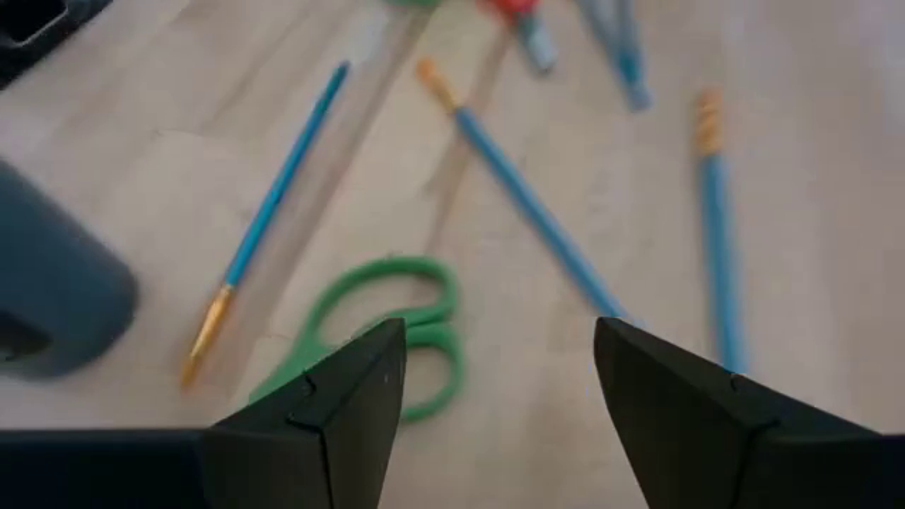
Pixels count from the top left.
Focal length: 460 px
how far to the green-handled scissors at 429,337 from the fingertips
approx 4.7 centimetres
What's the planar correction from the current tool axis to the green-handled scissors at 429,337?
left: 1.9 centimetres and down: 2.3 centimetres
